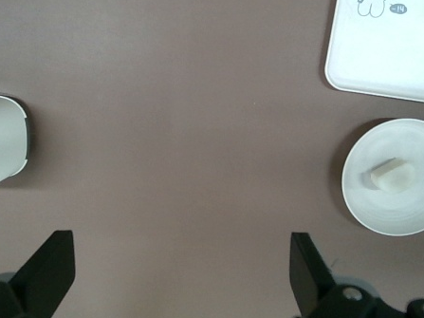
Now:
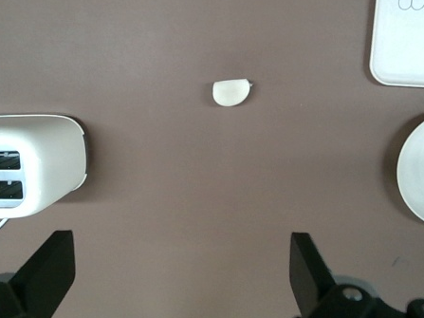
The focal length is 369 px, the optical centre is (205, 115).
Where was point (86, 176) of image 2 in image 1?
[27, 161]
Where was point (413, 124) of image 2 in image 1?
[361, 131]
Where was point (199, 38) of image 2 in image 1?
[155, 26]
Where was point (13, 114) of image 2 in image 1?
out of view
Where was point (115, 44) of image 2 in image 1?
[65, 24]
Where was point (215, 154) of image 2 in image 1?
[164, 147]
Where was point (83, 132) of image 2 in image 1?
[26, 115]
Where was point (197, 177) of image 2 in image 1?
[144, 169]
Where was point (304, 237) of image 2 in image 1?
on the gripper
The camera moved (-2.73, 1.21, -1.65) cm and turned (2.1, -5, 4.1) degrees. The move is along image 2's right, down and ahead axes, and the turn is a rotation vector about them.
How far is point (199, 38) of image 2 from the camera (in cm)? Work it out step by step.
Match in image 1: (155, 26)
Lens distortion: small
Corrected for the turn = (155, 26) rotated by (-2.1, 5, -4.1) degrees = (182, 43)
Shift in x = 182 - 199 = -17 px
Pixels from centre = 182 - 205 = -23 px
Depth = (focal length * move right - pixels from centre * move ahead) / shift = (369 * (-2.73) - (-23) * (-1.65)) / (-17) = (-1007.37 - 37.95) / (-17) = -1045.32 / (-17) = 61.5 cm
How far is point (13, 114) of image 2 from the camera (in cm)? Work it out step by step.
Match in image 1: out of view, so can't triangulate
Depth by eye ≈ 64.7 cm
